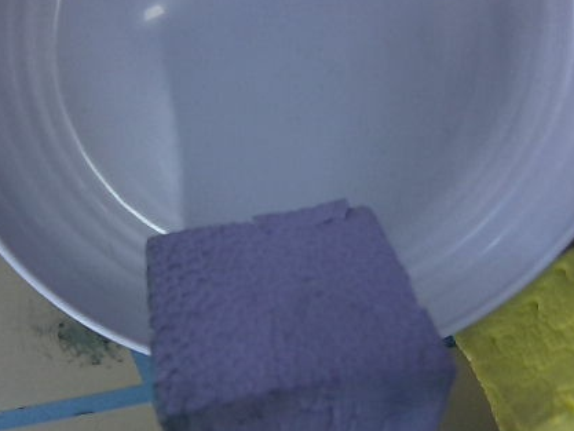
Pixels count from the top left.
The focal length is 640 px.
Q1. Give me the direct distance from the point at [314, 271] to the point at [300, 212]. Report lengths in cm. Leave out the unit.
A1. 2

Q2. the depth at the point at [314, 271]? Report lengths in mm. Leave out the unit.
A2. 140

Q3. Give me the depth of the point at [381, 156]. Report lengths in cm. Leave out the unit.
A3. 21

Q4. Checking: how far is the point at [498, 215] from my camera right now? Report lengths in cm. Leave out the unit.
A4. 21

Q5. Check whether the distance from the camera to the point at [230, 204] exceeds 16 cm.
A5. Yep

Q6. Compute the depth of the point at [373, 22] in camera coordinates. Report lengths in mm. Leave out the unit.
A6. 187

